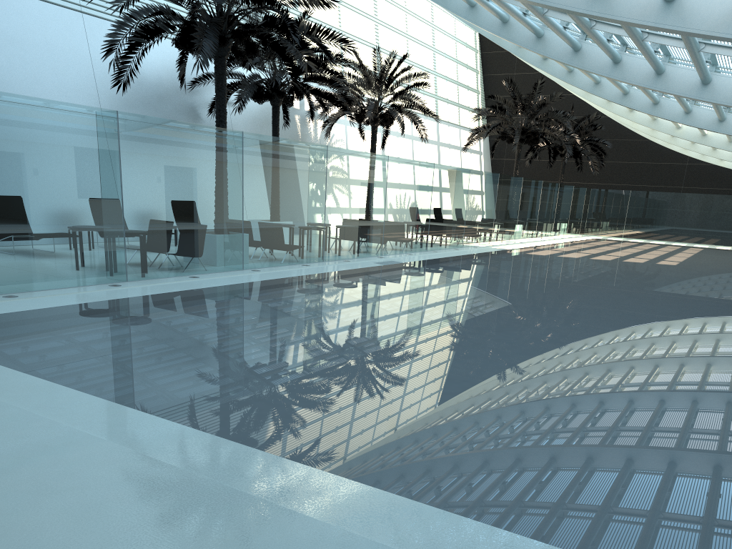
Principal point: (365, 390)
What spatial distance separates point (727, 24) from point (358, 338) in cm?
601

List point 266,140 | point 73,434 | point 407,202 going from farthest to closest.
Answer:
point 407,202 > point 266,140 > point 73,434

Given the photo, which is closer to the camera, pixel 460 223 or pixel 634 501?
pixel 634 501

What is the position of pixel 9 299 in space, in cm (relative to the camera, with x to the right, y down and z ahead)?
(-483, -123, 845)

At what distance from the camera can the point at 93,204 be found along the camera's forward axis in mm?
9636

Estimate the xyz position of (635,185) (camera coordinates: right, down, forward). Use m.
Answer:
(15.64, -11.91, 36.23)

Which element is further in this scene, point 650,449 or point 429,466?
point 650,449

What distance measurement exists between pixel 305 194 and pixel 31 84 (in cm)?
739

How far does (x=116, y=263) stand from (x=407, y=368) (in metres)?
6.18

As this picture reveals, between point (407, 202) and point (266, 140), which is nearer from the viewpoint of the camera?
point (266, 140)

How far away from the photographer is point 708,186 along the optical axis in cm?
3436

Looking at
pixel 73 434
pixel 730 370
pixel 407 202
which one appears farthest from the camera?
pixel 407 202

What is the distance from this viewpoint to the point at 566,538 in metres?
3.32

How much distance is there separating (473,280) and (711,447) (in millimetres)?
9408

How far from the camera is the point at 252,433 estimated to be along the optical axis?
448 cm

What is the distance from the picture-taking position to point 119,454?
12.8 ft

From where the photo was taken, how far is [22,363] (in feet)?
19.1

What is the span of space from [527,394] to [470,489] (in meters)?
2.22

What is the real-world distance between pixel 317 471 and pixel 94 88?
16560 millimetres

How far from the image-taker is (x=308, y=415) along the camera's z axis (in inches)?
193

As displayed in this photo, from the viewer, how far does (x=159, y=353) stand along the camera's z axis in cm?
642

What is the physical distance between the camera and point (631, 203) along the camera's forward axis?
3536 cm

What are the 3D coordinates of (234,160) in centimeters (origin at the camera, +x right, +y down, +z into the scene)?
(-253, -441, 1195)
